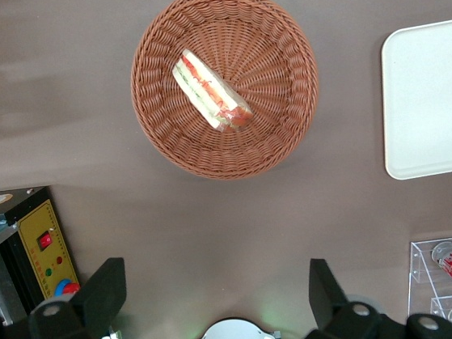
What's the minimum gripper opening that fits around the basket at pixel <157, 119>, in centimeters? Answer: 29.0 centimeters
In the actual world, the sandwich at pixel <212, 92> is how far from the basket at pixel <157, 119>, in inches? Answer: 5.2 inches
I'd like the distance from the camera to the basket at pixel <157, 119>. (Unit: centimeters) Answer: 52.8 centimeters
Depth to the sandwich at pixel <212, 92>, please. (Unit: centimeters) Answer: 44.5 centimeters
